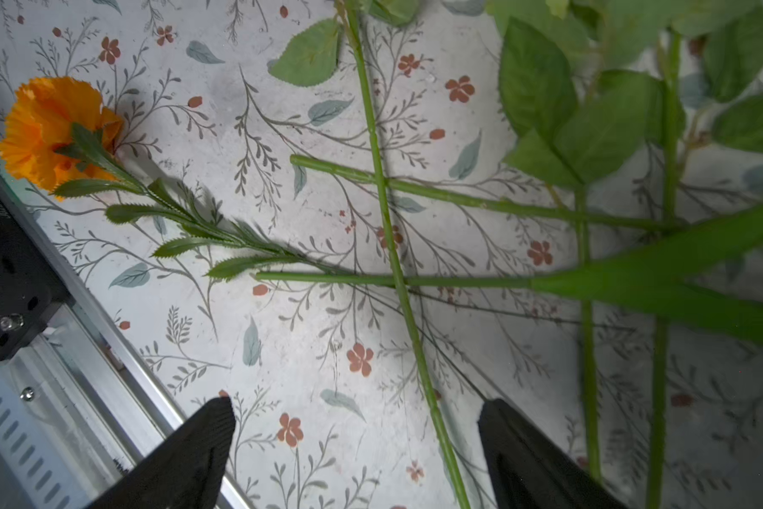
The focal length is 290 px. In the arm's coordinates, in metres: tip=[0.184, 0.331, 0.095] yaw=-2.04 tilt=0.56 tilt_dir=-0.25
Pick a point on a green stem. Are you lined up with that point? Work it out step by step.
Green stem: at (353, 32)
Spot straight below the gripper: (379, 348)
Offset right in the image ≈ -0.015 m
Offset up in the image ≈ 0.185 m
Image right, in the arm's axes = (cos(yaw), sin(yaw)) = (cos(-2.04), sin(-2.04)) = (-0.452, -0.892)
Image up, in the arm's axes = (-sin(yaw), cos(yaw)) = (0.892, -0.452)
Move = offset right * image right + offset up * image up = -0.015 * (-0.452, -0.892) + 0.185 * (0.892, -0.452) = (0.172, -0.070) m
Goal = tip + move = (0.184, 0.331) + (0.172, -0.070) = (0.356, 0.261) m
Distance to move = sqrt(0.172^2 + (-0.070)^2) = 0.186 m
Lined up (within 0.02 m)? 0.186 >= 0.02, so no
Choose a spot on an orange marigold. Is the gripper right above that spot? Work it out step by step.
Orange marigold: at (55, 101)
Spot straight below the gripper: (379, 348)
Offset right in the image ≈ -0.178 m
Offset up in the image ≈ 0.133 m
Image right, in the arm's axes = (cos(yaw), sin(yaw)) = (cos(-2.04), sin(-2.04)) = (-0.452, -0.892)
Image up, in the arm's axes = (-sin(yaw), cos(yaw)) = (0.892, -0.452)
Move = offset right * image right + offset up * image up = -0.178 * (-0.452, -0.892) + 0.133 * (0.892, -0.452) = (0.199, 0.099) m
Goal = tip + move = (0.184, 0.331) + (0.199, 0.099) = (0.383, 0.430) m
Distance to move = sqrt(0.199^2 + 0.099^2) = 0.222 m
Lined up (within 0.02 m)? 0.222 >= 0.02, so no
